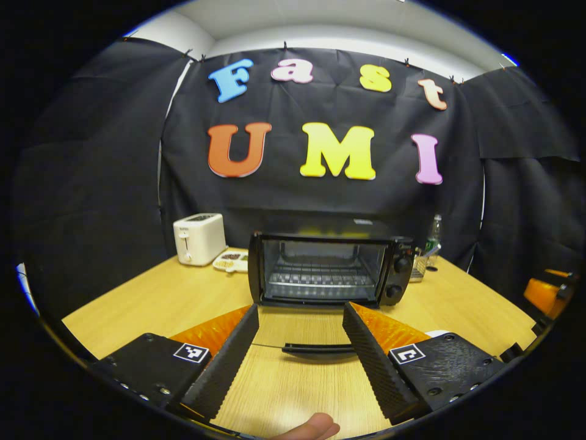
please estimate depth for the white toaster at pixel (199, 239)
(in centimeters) 53.3 cm.
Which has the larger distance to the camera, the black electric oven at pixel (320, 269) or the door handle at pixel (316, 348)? The black electric oven.
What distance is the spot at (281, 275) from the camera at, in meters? 0.434 m.
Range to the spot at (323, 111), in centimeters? 73.8 cm.
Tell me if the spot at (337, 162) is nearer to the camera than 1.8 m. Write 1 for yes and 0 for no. 1
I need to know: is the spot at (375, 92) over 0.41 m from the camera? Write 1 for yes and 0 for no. 1
